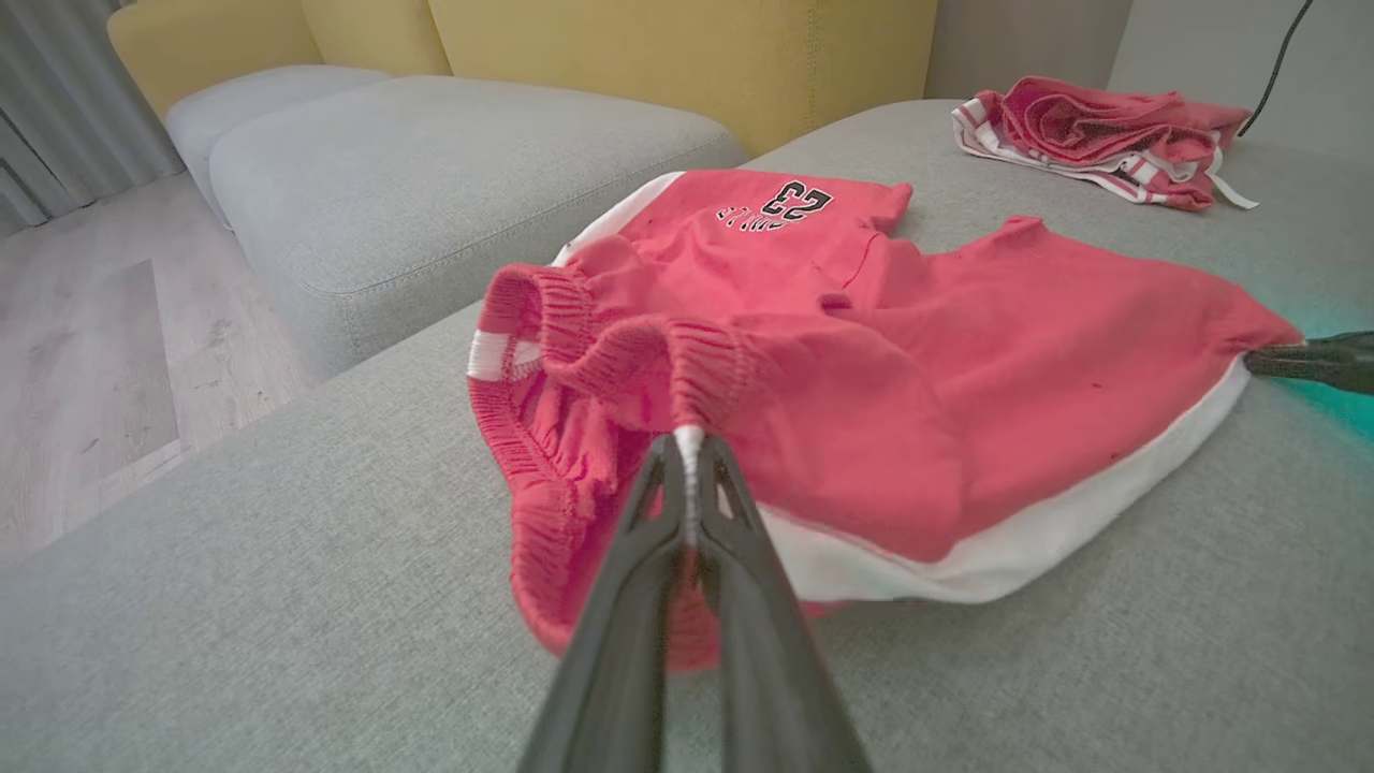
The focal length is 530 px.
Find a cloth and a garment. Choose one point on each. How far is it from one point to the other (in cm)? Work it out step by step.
Cloth: at (1138, 143), depth ≈ 30.9 cm
Garment: at (1042, 409), depth ≈ 18.7 cm
Gap across the image ≈ 22.1 cm
Depth gap = 30.9 - 18.7 = 12.2 cm
Total distance = √(gap across the image² + depth gap²) = √(22.1² + 12.2²) = 25.2 cm
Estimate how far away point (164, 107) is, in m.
1.928
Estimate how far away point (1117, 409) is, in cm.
18.5
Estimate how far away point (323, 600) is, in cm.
17.3
